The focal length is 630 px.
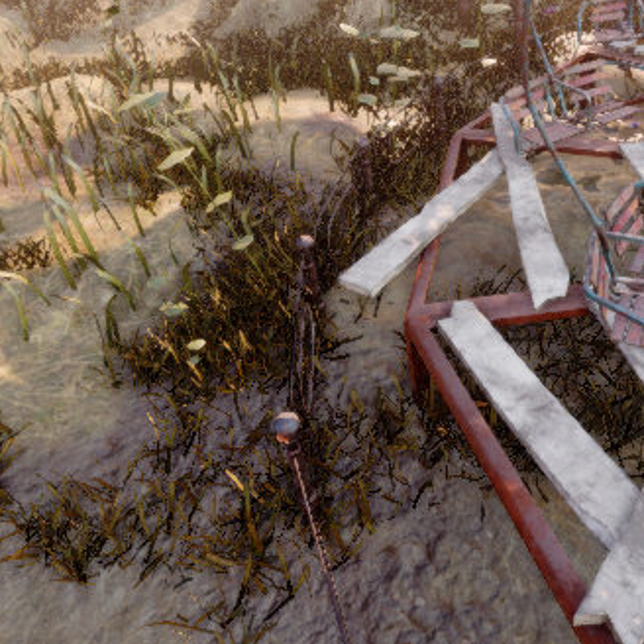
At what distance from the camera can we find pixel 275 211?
299 inches

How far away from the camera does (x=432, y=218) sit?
538cm

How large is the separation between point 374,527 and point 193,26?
14366 millimetres

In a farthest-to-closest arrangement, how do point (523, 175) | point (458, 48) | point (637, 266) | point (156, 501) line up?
point (458, 48) → point (523, 175) → point (156, 501) → point (637, 266)

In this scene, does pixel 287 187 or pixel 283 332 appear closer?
pixel 283 332

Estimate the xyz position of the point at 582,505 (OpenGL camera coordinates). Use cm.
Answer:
(129, -87, -321)

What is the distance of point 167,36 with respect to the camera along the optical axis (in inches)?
578

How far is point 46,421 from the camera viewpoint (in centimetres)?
581

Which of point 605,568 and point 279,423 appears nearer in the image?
point 605,568

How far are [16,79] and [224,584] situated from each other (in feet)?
44.4

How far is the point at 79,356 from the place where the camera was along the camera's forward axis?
6614 millimetres

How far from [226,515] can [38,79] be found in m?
12.4

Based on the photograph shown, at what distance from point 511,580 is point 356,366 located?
2025 millimetres

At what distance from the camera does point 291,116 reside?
10.1 meters

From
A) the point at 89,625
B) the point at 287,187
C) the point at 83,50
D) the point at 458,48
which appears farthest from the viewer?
the point at 83,50

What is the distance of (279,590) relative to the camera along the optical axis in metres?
4.25

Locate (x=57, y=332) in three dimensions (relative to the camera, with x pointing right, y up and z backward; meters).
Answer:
(-2.81, -0.05, -7.05)

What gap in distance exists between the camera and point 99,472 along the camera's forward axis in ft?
17.1

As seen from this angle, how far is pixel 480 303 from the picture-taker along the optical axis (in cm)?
454

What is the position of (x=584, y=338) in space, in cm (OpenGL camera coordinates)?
(242, -12, -573)

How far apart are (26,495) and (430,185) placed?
526 cm

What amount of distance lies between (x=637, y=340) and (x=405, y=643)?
2141mm

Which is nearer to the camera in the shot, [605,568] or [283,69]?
[605,568]
